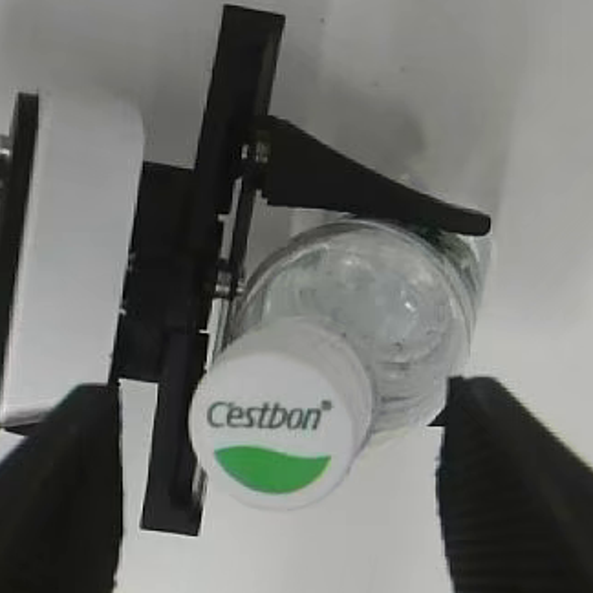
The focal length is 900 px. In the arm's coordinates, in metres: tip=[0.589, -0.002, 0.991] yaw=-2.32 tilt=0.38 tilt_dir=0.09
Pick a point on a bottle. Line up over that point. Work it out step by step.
Bottle: at (370, 301)
Where the gripper would land: (358, 342)
Error right in the image ≈ -0.007 m
Error up in the image ≈ -0.004 m
Image right, in the arm's axes = (cos(yaw), sin(yaw)) = (cos(-2.32), sin(-2.32)) = (-0.681, -0.732)
Image up, in the arm's axes = (-sin(yaw), cos(yaw)) = (0.732, -0.681)
Move = error right × image right + error up × image up = -0.007 × (-0.681, -0.732) + (-0.004) × (0.732, -0.681) = (0.002, 0.008) m
Target = tip + move = (0.589, -0.002) + (0.002, 0.008) = (0.591, 0.006) m
Length of the move = √(0.002² + 0.008²) = 0.008 m
Lined up before the move (within 0.02 m)? 0.008 < 0.02, so yes
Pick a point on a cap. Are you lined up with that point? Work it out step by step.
Cap: at (273, 438)
Where the gripper would land: (358, 342)
Error right in the image ≈ -0.013 m
Error up in the image ≈ -0.016 m
Image right, in the arm's axes = (cos(yaw), sin(yaw)) = (cos(-2.32), sin(-2.32)) = (-0.681, -0.732)
Image up, in the arm's axes = (-sin(yaw), cos(yaw)) = (0.732, -0.681)
Move = error right × image right + error up × image up = -0.013 × (-0.681, -0.732) + (-0.016) × (0.732, -0.681) = (-0.003, 0.020) m
Target = tip + move = (0.589, -0.002) + (-0.003, 0.020) = (0.586, 0.018) m
Length of the move = √((-0.003)² + 0.020²) = 0.02022 m
Lined up (within 0.02 m)? 0.02022 ≥ 0.02, so no
